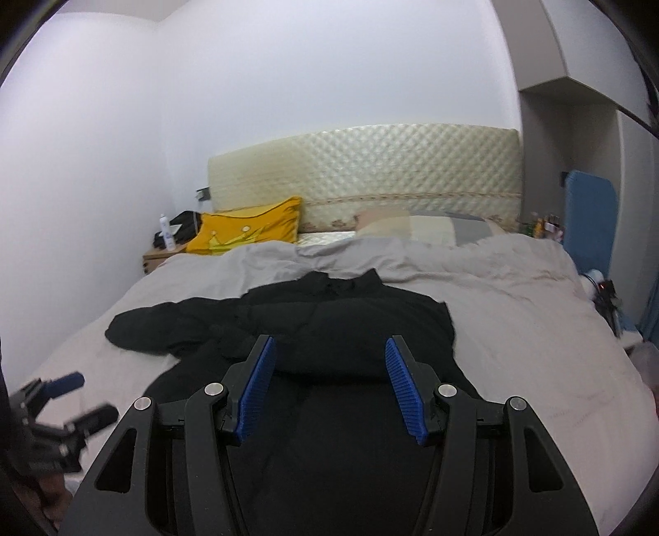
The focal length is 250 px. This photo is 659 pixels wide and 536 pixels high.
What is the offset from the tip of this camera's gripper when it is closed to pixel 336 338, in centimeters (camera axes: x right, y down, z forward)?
(1.3, 6.7, 28.0)

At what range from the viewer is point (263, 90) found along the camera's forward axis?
1.126 metres

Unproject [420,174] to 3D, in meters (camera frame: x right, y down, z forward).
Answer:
(0.442, -0.483, 1.080)

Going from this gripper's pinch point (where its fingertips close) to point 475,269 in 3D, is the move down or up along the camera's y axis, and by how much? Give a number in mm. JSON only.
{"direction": "up", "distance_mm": 56}

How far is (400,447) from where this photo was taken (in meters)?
0.264

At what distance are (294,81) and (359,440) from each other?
1521 millimetres

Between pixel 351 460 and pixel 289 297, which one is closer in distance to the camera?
pixel 351 460

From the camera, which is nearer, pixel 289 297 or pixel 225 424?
pixel 225 424

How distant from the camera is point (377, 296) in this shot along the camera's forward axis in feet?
1.943

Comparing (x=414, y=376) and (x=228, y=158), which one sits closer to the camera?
(x=414, y=376)

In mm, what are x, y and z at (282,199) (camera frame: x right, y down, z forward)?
(-243, -411, 1305)

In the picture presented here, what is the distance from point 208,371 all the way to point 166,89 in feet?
6.509

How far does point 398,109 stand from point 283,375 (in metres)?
1.256

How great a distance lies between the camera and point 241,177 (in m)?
1.308

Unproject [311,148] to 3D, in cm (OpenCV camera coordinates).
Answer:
(-8.5, -64.4, 116.3)

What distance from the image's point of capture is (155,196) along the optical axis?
1430 mm

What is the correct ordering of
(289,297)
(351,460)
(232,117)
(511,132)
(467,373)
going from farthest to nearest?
(232,117) > (511,132) > (289,297) > (467,373) > (351,460)

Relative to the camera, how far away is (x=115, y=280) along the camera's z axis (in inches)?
44.80

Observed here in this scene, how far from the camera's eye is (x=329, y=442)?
0.926 ft

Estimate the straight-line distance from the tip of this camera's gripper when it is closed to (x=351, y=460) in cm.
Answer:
23.3

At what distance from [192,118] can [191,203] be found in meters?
0.617

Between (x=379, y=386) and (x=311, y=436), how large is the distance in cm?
13.4

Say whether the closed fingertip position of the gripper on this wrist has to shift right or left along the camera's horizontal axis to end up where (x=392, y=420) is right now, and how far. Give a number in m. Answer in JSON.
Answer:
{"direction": "right", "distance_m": 0.090}

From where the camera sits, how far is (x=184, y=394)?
0.372 meters

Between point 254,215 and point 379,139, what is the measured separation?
0.740m

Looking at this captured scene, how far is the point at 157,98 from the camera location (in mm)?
1213

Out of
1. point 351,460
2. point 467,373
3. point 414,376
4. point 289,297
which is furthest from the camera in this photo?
point 289,297
